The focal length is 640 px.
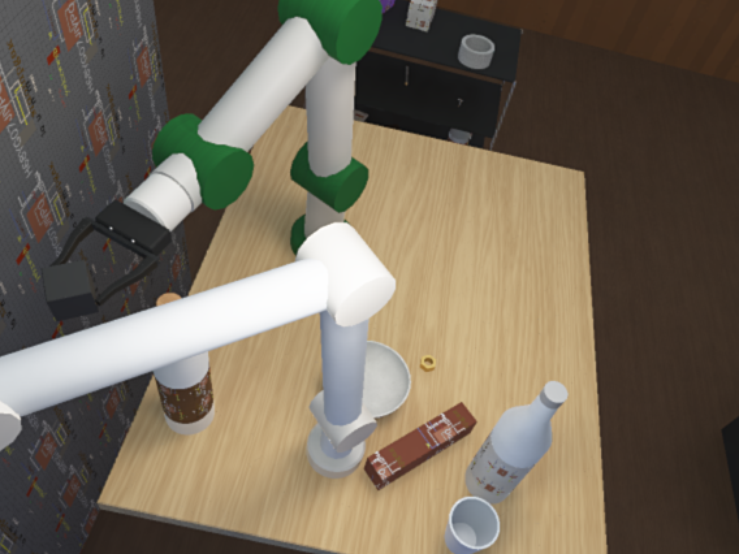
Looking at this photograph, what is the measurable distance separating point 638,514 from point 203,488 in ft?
4.951

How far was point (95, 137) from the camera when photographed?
126.9cm

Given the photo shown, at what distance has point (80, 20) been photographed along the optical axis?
3.678 feet

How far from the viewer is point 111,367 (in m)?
0.544

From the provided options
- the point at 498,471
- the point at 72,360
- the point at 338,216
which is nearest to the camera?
the point at 72,360

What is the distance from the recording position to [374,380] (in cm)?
110.3

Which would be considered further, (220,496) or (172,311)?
(220,496)

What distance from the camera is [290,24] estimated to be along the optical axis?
84.4 cm

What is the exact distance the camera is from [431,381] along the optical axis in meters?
1.121

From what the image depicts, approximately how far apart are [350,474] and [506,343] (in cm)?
39.2

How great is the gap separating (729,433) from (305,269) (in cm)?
203.9

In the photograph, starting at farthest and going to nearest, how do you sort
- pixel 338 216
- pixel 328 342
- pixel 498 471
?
pixel 338 216 > pixel 498 471 > pixel 328 342

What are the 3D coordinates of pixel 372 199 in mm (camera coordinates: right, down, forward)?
(7, -165, 1378)

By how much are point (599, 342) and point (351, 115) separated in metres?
1.656

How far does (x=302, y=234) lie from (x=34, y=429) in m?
0.654

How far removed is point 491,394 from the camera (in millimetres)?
1121

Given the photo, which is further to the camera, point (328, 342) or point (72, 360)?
point (328, 342)

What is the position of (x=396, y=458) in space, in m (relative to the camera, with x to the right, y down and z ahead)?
(0.041, 0.277, 0.976)

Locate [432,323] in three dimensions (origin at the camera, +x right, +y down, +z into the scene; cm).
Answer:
(11.8, 8.6, 119.9)

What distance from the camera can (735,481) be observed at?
6.631 feet

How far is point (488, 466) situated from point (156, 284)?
3.965ft

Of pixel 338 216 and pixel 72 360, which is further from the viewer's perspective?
pixel 338 216

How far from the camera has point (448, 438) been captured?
1.007 m
